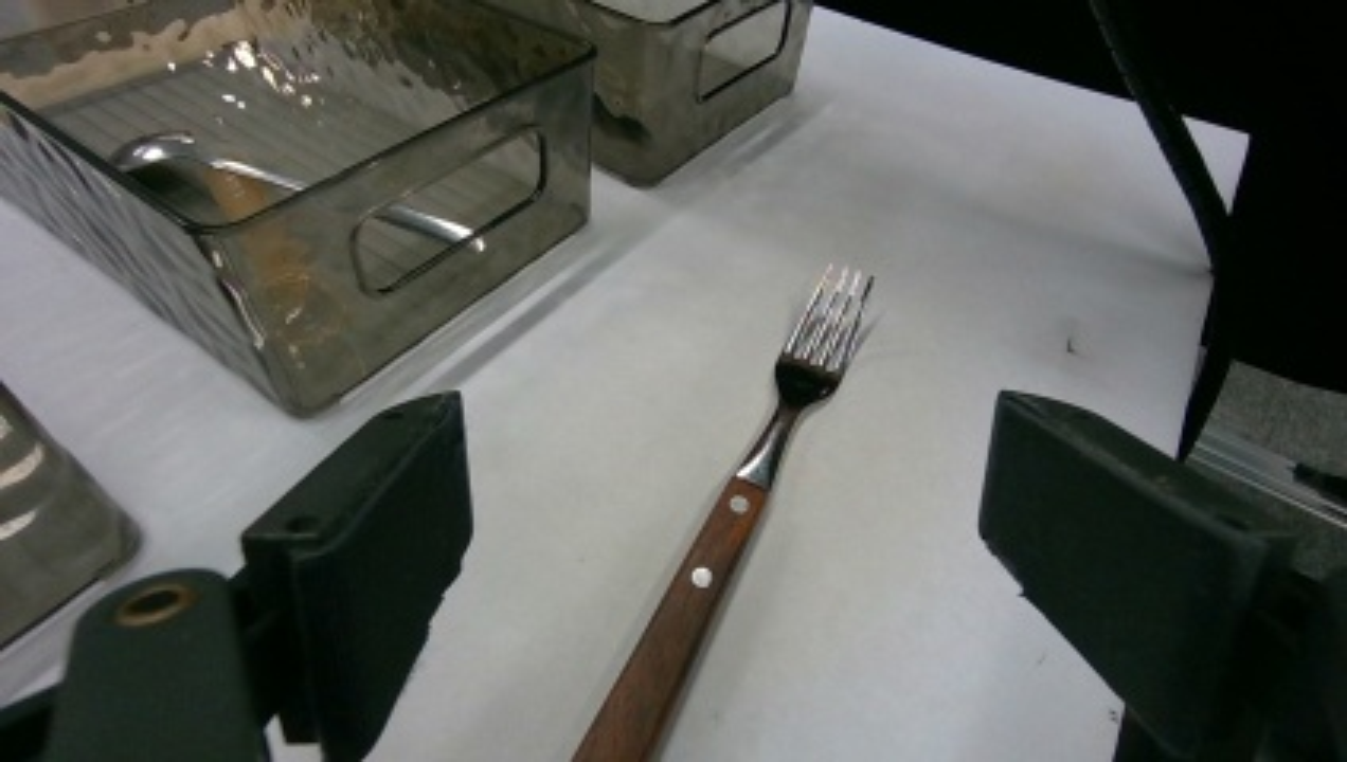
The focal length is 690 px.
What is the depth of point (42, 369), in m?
0.229
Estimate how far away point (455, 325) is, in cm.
25.9
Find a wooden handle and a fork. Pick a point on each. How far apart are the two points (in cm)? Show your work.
Wooden handle: at (662, 681), depth: about 17.1 cm
Fork: at (675, 620), depth: about 18.1 cm
Offset in the image plane: about 1.2 cm
Depth offset = 18.1 - 17.1 = 1.0 cm
Straight-line distance = sqrt(offset in the image plane^2 + depth offset^2) = sqrt(1.2^2 + 1.0^2) = 1.6 cm
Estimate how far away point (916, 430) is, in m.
0.244
